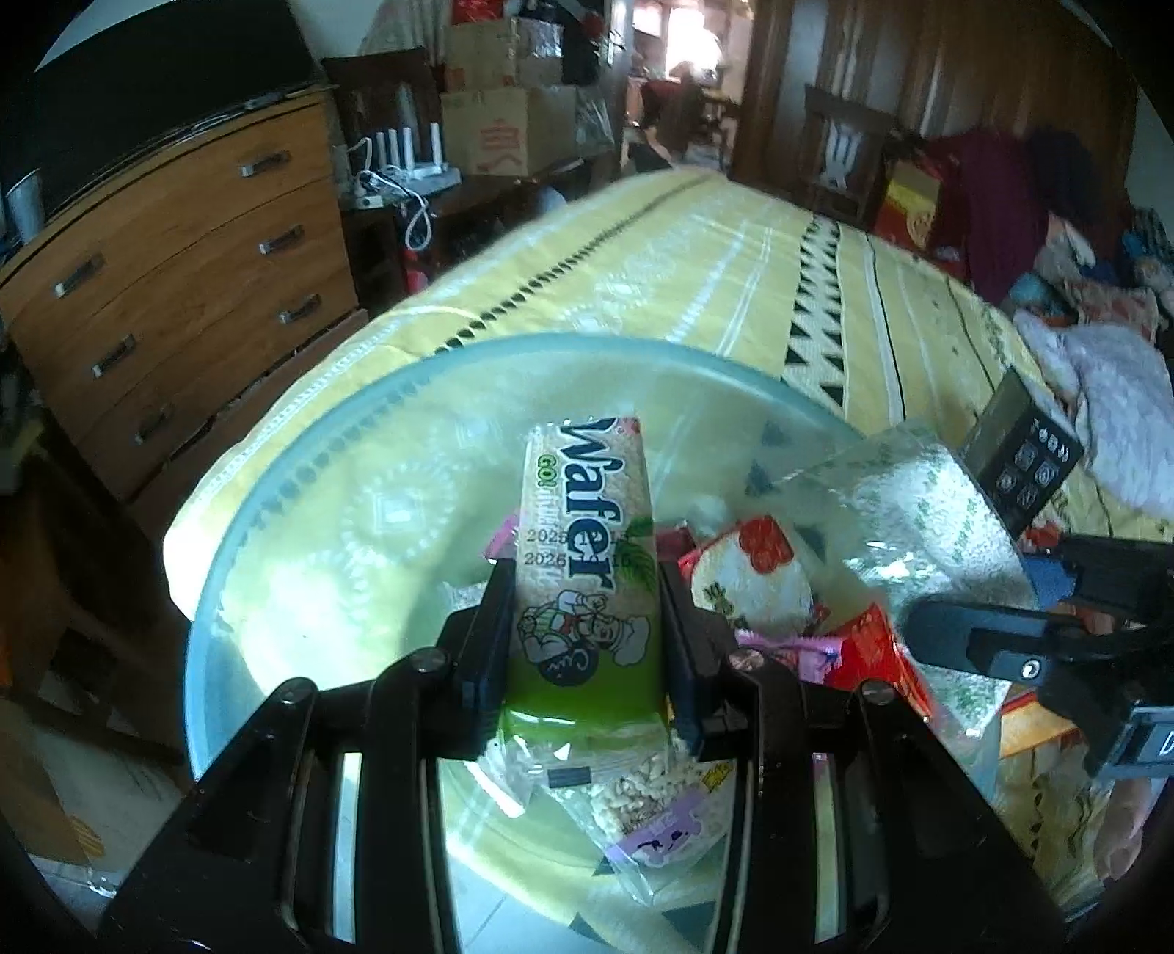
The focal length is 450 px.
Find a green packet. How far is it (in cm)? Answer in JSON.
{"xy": [585, 687], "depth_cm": 8.7}
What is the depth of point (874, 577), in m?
0.089
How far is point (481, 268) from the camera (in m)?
0.534
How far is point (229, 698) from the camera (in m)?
0.196
